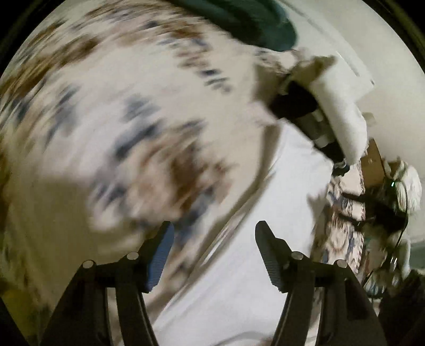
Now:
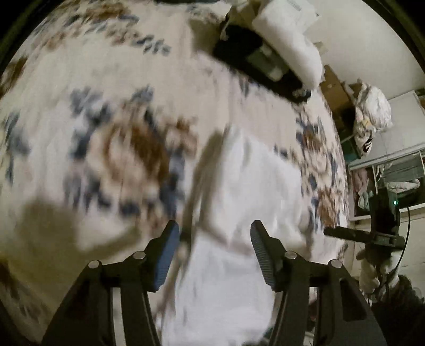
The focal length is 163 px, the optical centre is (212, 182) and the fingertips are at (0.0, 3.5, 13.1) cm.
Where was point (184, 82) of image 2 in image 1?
[235, 127]
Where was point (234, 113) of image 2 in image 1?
[271, 173]
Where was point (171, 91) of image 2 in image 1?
[221, 132]
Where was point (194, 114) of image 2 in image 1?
[234, 161]
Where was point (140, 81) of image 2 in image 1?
[195, 112]
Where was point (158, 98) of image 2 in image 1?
[207, 134]
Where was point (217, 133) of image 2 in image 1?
[250, 188]
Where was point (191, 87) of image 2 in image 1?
[240, 134]
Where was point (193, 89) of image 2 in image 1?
[241, 137]
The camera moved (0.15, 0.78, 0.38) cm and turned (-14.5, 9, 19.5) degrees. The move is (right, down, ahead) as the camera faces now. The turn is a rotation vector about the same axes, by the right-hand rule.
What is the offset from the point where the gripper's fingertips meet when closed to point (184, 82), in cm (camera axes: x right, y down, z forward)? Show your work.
In image 1: (235, 127)
Lens distortion: too large to triangulate
Depth ≈ 22.8 cm
Right of the camera ≈ -4.6 cm
Down from the camera ≈ -16.5 cm
Offset = (right, down, depth) − fingertips = (-4.6, -16.5, 22.8) − (0.0, 3.5, 13.1) = (-4.6, -20.0, 9.7) cm
If I closed now, would that point be between the fingertips? no
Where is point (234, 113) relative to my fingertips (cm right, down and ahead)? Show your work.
In image 1: (271, 173)
Lens distortion: small
With the camera's turn undone = (271, 173) rotated by (14.5, -9, -19.5) degrees = (233, 116)
Disparity in y = 116 − 113 = 3 px, too small to triangulate
Depth ≈ 26.6 cm
Right of the camera ≈ 3.8 cm
Down from the camera ≈ -12.1 cm
Offset = (right, down, depth) − fingertips = (3.8, -12.1, 26.6) − (0.0, 3.5, 13.1) = (3.8, -15.6, 13.5) cm
If I closed now, would that point be between the fingertips? no
